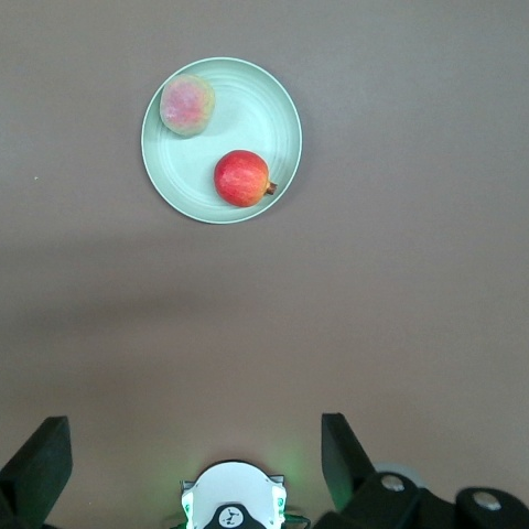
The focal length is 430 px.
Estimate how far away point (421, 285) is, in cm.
66.7
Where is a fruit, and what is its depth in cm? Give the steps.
Location: (241, 182)
Opposite edges: (229, 152), (254, 203)
Size in the image = sqrt((254 - 229)^2 + (203 - 152)^2) = 57 px
Real size ≈ 7.4 cm
Distance from the camera = focal length * real size / size in the image = 430 * 7.4 / 57 = 55.8 cm
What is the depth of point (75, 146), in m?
0.618
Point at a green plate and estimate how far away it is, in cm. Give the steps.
Location: (255, 118)
Opposite edges: (221, 57), (221, 223)
Size in the image = 223 - 57 = 166 px
Real size ≈ 22.4 cm
Distance from the camera = focal length * real size / size in the image = 430 * 22.4 / 166 = 58.0 cm
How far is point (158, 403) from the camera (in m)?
0.725
